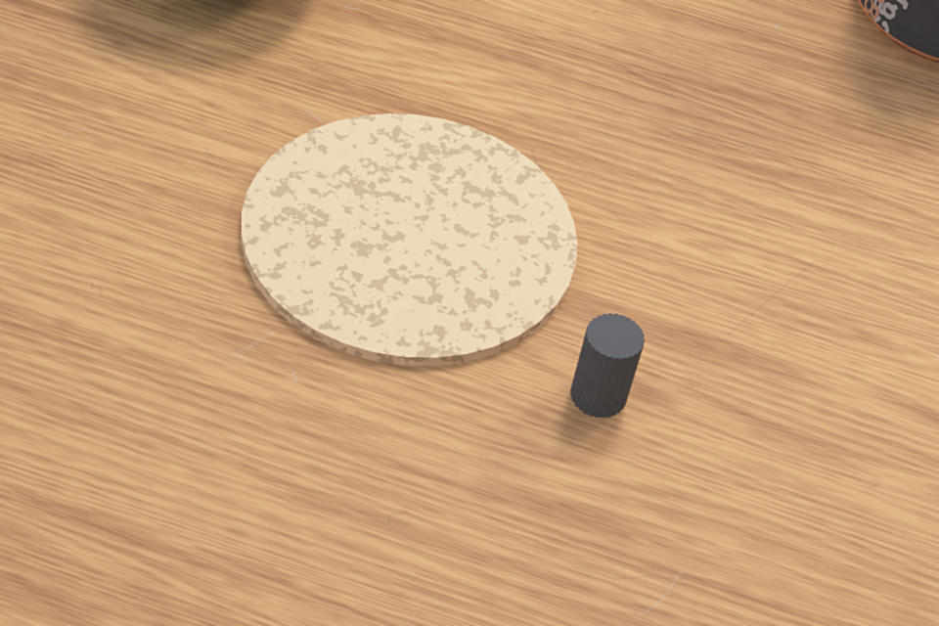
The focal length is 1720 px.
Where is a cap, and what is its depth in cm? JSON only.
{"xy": [606, 365], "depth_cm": 48.1}
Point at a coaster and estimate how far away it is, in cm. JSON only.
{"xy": [408, 240], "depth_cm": 53.0}
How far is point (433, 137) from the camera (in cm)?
56.3
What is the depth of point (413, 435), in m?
0.486
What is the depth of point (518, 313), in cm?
51.6
